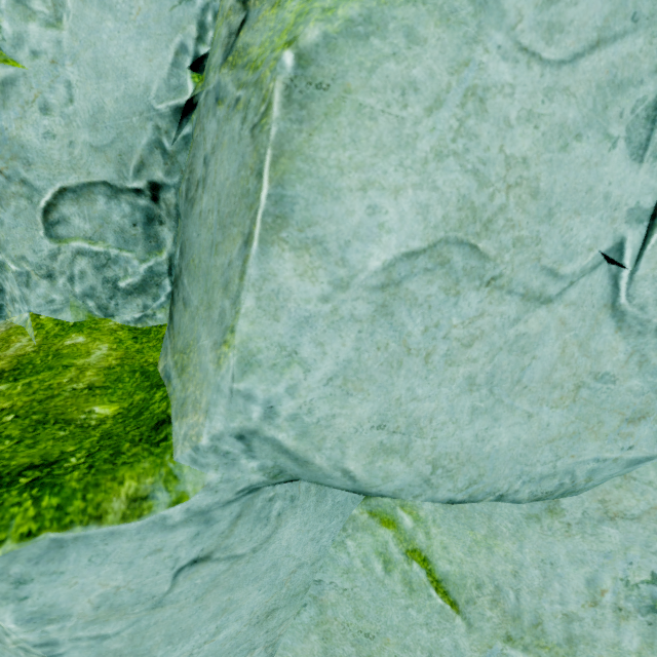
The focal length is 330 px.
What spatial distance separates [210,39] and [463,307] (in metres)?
0.81

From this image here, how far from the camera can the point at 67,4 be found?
753 millimetres

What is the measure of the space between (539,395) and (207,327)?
2.31 feet

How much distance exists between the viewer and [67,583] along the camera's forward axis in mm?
558

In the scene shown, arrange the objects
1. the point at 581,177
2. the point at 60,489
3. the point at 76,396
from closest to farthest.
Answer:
the point at 60,489 → the point at 581,177 → the point at 76,396

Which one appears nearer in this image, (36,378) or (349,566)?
(36,378)

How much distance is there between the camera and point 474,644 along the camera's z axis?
93 centimetres

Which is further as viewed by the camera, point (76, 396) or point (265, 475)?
point (76, 396)

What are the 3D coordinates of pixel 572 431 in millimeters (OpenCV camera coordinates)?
(557, 236, 751)

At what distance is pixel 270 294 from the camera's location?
0.54 m

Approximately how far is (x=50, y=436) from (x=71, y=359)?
0.24 m

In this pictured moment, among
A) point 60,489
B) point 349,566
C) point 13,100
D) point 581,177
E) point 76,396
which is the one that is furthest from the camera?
point 349,566

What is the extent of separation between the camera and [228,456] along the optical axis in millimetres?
605

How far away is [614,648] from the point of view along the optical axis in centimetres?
86

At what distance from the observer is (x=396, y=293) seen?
560mm

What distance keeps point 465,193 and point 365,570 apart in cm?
106

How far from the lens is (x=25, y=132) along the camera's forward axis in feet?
2.59

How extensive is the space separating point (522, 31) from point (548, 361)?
0.59 m

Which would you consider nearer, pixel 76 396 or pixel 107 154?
pixel 76 396

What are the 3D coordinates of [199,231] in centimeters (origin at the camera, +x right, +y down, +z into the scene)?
(-27, -21, 70)

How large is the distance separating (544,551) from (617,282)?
749 mm

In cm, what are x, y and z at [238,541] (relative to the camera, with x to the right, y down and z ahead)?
(-20, 48, 75)

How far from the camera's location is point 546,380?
0.70 m
